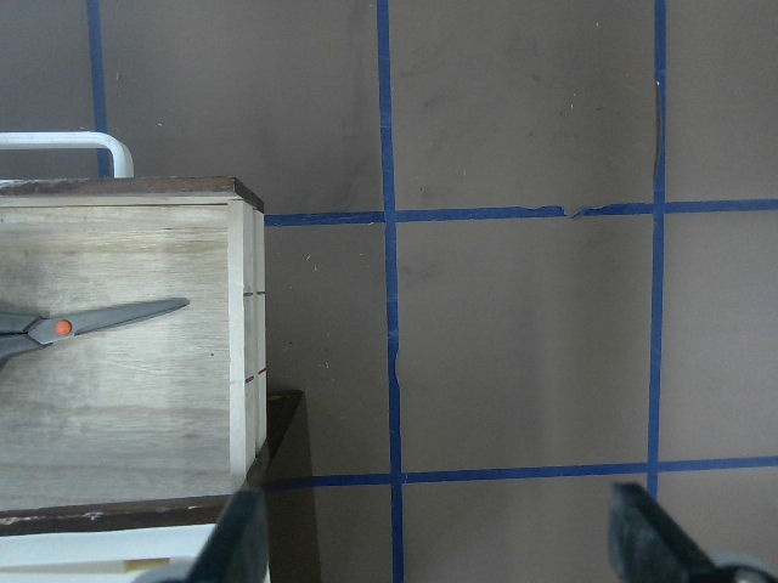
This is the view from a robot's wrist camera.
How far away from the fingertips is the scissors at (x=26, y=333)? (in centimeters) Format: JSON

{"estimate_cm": 33.1}

